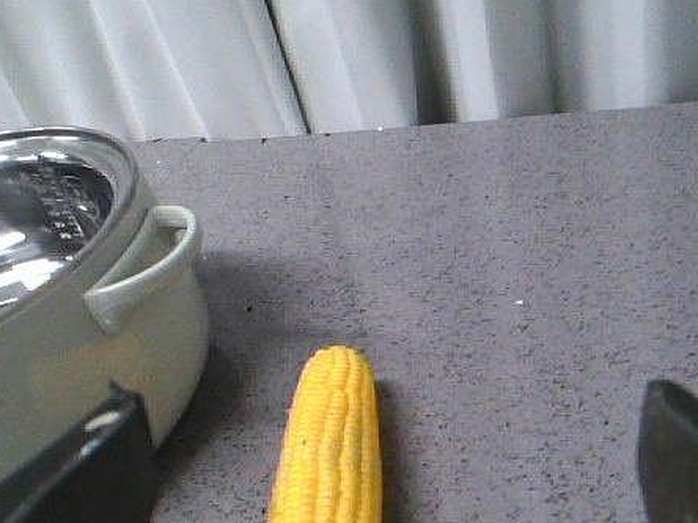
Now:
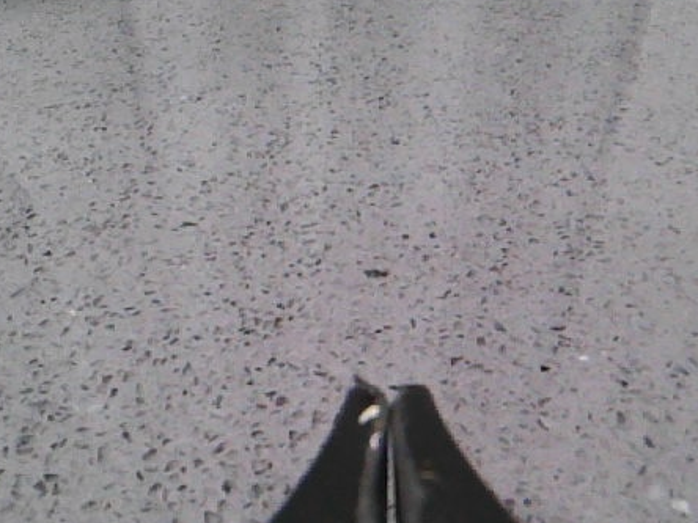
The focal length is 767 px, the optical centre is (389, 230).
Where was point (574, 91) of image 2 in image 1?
out of view
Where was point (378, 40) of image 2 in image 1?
[591, 429]
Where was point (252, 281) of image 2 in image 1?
out of view
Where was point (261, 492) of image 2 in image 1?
out of view
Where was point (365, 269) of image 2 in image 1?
out of view
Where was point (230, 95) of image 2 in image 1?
[485, 522]
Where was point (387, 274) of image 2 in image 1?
out of view
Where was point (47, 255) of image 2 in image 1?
out of view
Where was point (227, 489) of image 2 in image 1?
out of view
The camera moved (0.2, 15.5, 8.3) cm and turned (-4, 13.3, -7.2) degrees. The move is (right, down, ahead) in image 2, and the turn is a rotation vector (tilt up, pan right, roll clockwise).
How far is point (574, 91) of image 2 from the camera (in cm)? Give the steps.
Same point in image 1: out of view, so can't triangulate
Estimated depth: about 28.7 cm
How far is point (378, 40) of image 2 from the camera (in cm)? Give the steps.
Same point in image 1: (591, 429)
Lens distortion: small
Without the rotation = (591, 429) rotated by (4, -13.3, 7.2) degrees = (385, 379)
Shift in y = 379 - 40 = 339 px
Pixels from centre = 379 - 230 = 149 px
Depth = (focal length * move down - pixels from centre * move ahead) / shift = (767 * 15.5 - 149 * 8.3) / 339 = (11888.5 - 1236.7) / 339 = 10651.8 / 339 = 31.4 cm
